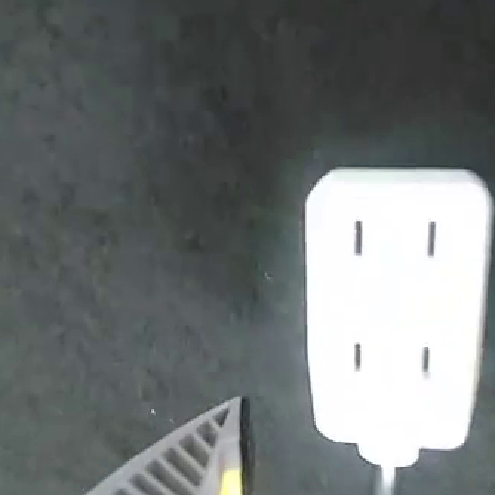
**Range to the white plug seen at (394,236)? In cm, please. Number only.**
10.8

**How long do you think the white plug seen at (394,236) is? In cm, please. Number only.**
5.5

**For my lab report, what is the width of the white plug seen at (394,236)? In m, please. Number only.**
0.029

